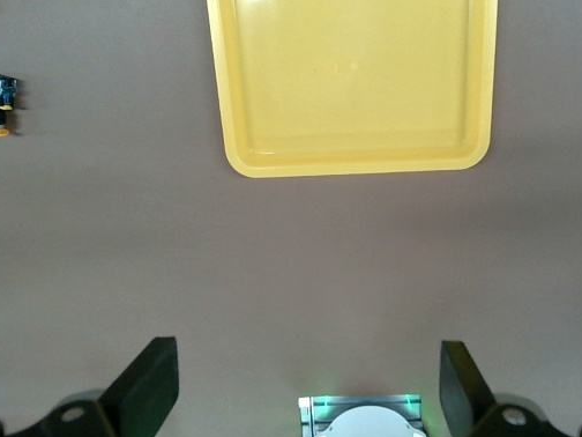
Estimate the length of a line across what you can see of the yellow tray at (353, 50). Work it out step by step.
True size ~ 33.1 cm
Edge pixels: (216, 64), (493, 53)
Size in pixels = sqrt((493 - 216)**2 + (64 - 53)**2) = 277 px
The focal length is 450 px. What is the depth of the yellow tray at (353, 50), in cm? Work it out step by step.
Distance = focal length * true size / size in pixels = 450 * 33.1 / 277 = 53.8 cm
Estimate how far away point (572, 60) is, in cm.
55.7
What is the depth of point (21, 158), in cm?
59.9
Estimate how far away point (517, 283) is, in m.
0.654
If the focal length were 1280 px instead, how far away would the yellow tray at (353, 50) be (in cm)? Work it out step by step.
Distance = focal length * true size / size in pixels = 1280 * 33.1 / 277 = 153.0 cm
